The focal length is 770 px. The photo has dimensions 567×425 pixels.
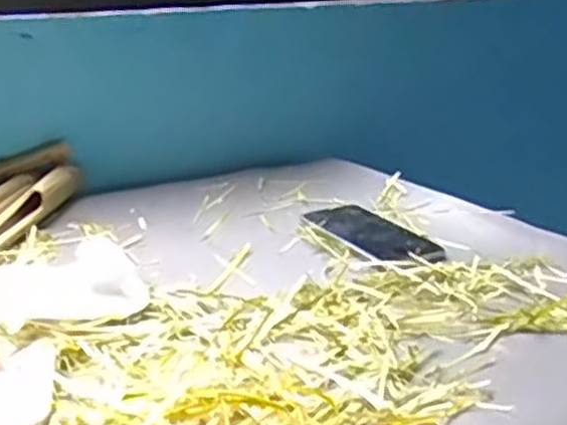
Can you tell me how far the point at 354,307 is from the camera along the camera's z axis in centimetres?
61.4

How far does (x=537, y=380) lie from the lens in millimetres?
513

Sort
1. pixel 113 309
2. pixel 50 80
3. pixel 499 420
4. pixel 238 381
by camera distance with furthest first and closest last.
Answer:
pixel 50 80 → pixel 113 309 → pixel 238 381 → pixel 499 420

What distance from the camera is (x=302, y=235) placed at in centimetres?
79.5

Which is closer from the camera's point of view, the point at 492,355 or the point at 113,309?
the point at 492,355

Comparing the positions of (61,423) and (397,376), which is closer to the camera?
(61,423)

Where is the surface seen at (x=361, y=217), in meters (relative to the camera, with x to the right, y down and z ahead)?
(0.083, 0.005, 0.826)

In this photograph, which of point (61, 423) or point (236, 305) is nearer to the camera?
point (61, 423)

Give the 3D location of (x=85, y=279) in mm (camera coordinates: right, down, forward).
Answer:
(-166, 56, 644)

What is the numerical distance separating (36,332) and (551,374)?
364 millimetres

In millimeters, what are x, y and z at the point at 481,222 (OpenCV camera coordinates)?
(207, 10, 810)

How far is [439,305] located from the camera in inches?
24.97

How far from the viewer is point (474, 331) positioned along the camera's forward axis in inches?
23.26

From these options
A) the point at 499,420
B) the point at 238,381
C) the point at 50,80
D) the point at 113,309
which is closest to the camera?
the point at 499,420

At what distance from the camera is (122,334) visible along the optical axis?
1.896 ft

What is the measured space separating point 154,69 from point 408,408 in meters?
0.671

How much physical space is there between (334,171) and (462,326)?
438 millimetres

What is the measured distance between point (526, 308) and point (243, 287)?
0.783ft

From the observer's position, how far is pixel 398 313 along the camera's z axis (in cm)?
60.8

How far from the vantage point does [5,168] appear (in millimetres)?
897

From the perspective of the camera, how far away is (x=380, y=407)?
19.16 inches

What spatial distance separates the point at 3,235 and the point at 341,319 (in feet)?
1.193

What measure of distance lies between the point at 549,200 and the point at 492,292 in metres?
1.177
